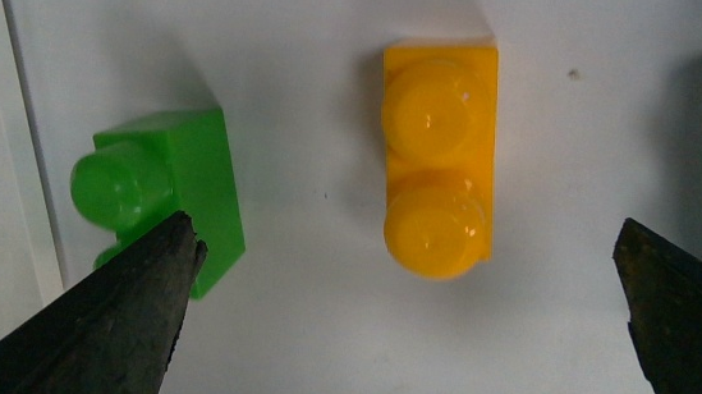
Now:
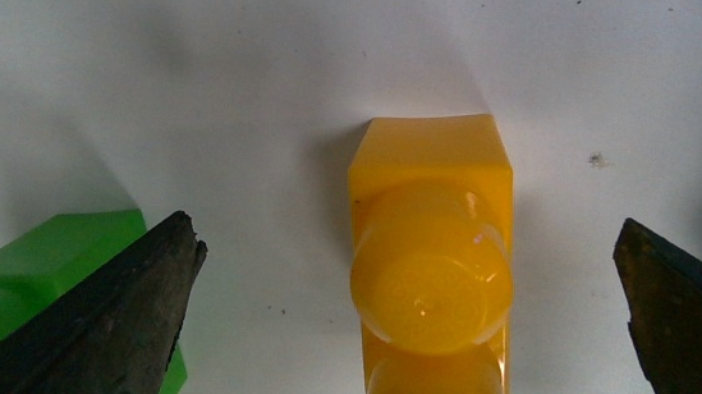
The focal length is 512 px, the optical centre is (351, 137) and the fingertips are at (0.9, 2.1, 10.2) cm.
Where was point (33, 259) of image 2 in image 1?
[149, 127]
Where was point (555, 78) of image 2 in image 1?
[543, 9]
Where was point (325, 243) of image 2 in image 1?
[363, 139]
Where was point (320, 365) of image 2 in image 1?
[352, 243]
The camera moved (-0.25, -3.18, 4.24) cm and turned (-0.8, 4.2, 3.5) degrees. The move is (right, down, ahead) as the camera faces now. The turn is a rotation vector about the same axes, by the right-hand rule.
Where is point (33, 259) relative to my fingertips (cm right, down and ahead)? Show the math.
Same point in image 1: (149, 127)
Lens distortion: small
With the camera's turn undone = (149, 127) rotated by (0.8, -4.2, -3.5) degrees = (104, 133)
Parallax in y = 133 − 259 = -126 px
Pixels from centre = 133 − 137 = -4 px
Depth = (focal length × move down − pixels from centre × move ahead) / parallax = (512 × (-3.18) − (-4) × 4.24) / (-126) = (-1628.16 − (-16.96)) / (-126) = -1611.2 / (-126) = 12.8 cm
Right of the camera = (x − centre x) × depth / focal length = (33 − 351) × 12.8 / 512 = -8.0 cm
Down from the camera = (y − centre y) × depth / focal length = (259 − 137) × 12.8 / 512 = 3.1 cm
Offset = (right, down, depth) − fingertips = (-8.0, 3.1, 12.8) − (0.9, 2.1, 10.2) = (-8.9, 1.0, 2.6) cm
Between the fingers? no
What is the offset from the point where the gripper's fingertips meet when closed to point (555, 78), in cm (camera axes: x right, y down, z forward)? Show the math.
Same point in image 1: (543, 9)
Lens distortion: small
With the camera's turn undone = (543, 9) rotated by (0.8, -4.2, -3.5) degrees = (494, -6)
Parallax in y = -6 − 78 = -84 px
Pixels from centre = -6 − 137 = -143 px
Depth = (focal length × move down − pixels from centre × move ahead) / parallax = (512 × (-3.18) − (-143) × 4.24) / (-84) = (-1628.16 − (-606.32)) / (-84) = -1021.84 / (-84) = 12.2 cm
Right of the camera = (x − centre x) × depth / focal length = (555 − 351) × 12.2 / 512 = 4.9 cm
Down from the camera = (y − centre y) × depth / focal length = (78 − 137) × 12.2 / 512 = -1.4 cm
Offset = (right, down, depth) − fingertips = (4.9, -1.4, 12.2) − (0.9, 2.1, 10.2) = (4.0, -3.5, 2.0) cm
Between the fingers? no
